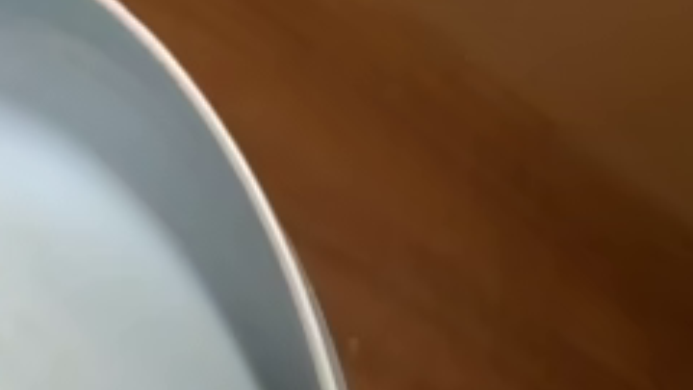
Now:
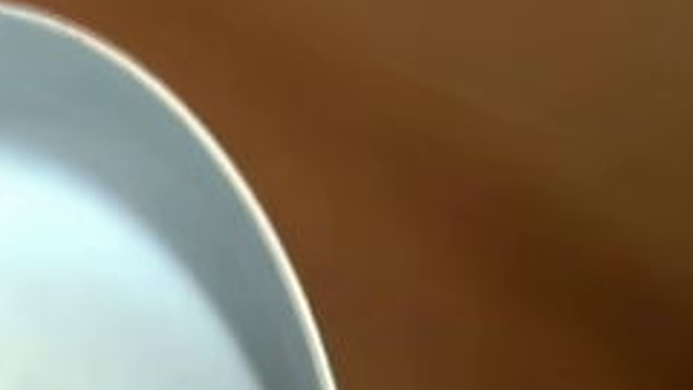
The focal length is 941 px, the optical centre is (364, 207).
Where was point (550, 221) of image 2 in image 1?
[551, 166]
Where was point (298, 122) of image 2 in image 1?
[300, 63]
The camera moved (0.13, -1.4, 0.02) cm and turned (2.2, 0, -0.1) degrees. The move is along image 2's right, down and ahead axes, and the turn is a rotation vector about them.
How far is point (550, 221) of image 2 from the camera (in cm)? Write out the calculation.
Same point in image 1: (551, 166)
Lens distortion: small
Corrected for the turn = (551, 166) rotated by (-2.2, 0, 0.1) degrees = (551, 202)
Shift in y = 202 - 221 = -19 px
Pixels from centre = 202 - 207 = -5 px
Depth = (focal length · move down - pixels from centre · move ahead) / shift = (941 · (-1.4) - (-5) · 0.02) / (-19) = (-1317.4 - (-0.1)) / (-19) = -1317.3 / (-19) = 69.3 cm
